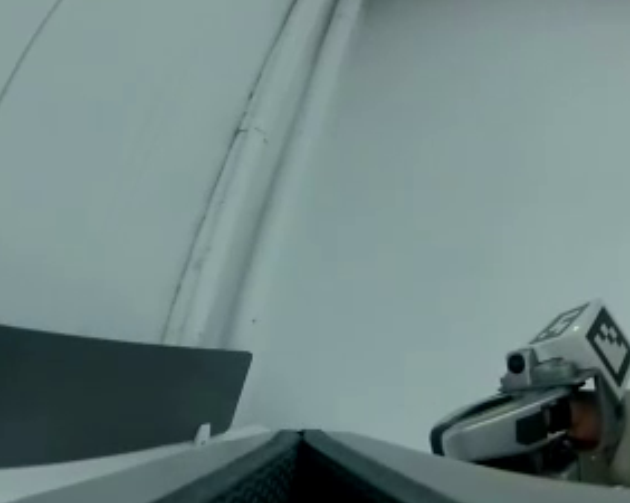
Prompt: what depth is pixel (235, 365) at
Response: 82.6 cm

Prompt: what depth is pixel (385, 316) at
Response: 99.5 cm

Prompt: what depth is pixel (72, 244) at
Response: 55.6 cm

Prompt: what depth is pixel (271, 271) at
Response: 99.2 cm

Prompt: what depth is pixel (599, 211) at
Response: 89.0 cm

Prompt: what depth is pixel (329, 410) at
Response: 95.2 cm

